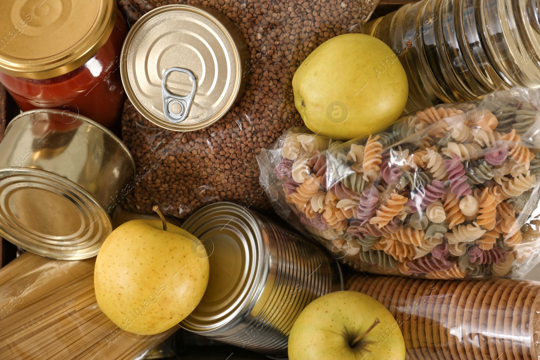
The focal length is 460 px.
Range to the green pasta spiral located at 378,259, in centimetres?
Roughly 30.8 centimetres

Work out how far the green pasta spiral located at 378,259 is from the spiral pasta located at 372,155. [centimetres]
Roughly 7.6 centimetres

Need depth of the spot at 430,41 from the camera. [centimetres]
Roughly 31.5 centimetres

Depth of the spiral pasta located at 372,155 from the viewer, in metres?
Roughly 0.277 metres

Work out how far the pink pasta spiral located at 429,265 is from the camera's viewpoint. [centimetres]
Roughly 29.6 centimetres

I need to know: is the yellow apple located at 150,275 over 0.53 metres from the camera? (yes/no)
No

